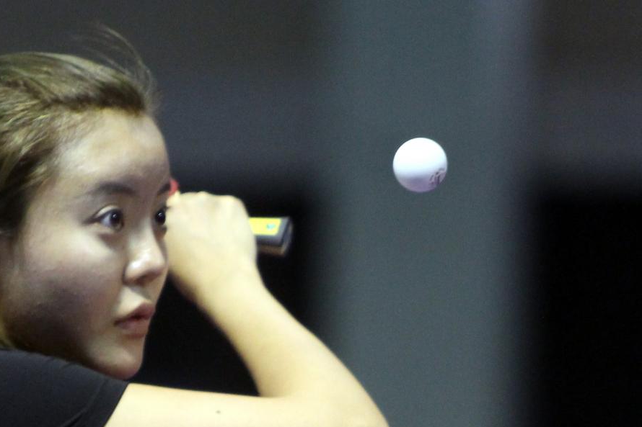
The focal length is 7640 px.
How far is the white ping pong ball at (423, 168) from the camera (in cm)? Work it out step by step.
Opposite edges: (392, 165), (448, 165)
Real size ~ 3.5 cm
Apparent size = 448 - 392 = 56 px
Distance from the camera = focal length * real size / apparent size = 7640 * 3.5 / 56 = 477.5 cm
